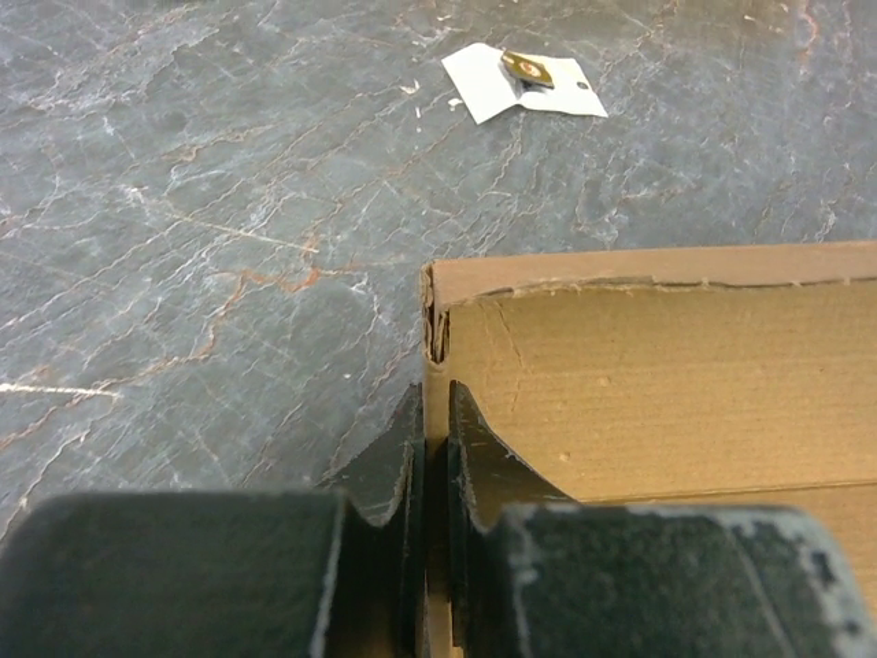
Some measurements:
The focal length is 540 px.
The side-to-side move that centers the gripper on the cardboard at (707,376) is eight centimetres to the right.
Relative to the gripper, the small white card is on the right.
Depth-wise, along the approach, the small white card lies in front of the fingers by twenty centimetres.
